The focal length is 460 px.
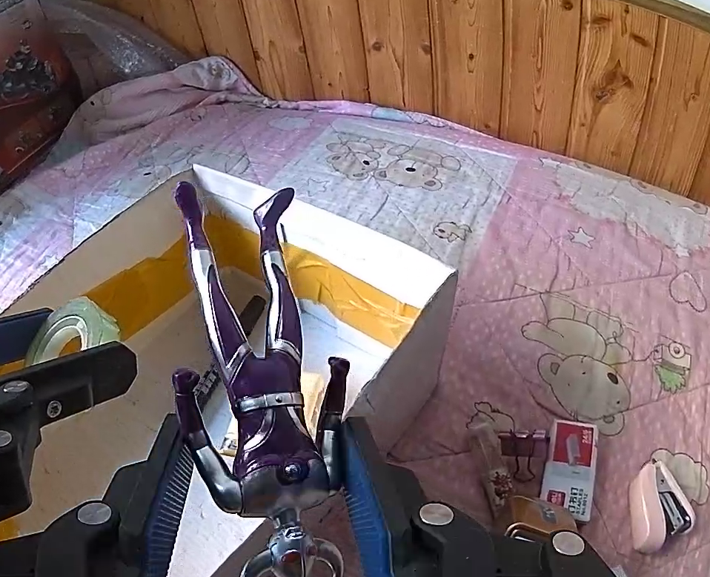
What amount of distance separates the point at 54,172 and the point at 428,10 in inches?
22.11

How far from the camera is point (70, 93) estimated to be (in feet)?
2.065

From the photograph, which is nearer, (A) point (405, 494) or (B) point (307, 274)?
(A) point (405, 494)

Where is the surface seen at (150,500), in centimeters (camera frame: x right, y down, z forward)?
(-3.9, 4.2, 7.5)

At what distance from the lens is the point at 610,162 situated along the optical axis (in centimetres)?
48.1

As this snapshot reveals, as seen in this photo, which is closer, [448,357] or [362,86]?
[448,357]

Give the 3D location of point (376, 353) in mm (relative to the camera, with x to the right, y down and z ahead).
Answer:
(16, 46, 324)

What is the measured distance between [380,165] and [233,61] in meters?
0.294

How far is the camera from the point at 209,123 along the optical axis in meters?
0.610

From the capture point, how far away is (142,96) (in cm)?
60.6

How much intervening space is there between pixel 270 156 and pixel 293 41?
0.171 m

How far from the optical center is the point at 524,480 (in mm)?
254

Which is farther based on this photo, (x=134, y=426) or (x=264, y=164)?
(x=264, y=164)

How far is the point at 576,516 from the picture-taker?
228 millimetres

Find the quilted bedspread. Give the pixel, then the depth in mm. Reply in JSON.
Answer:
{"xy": [598, 265], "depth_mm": 378}

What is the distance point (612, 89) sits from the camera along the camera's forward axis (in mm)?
419

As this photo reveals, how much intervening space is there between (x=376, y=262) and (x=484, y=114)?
0.340 meters

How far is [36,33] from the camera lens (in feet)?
1.732
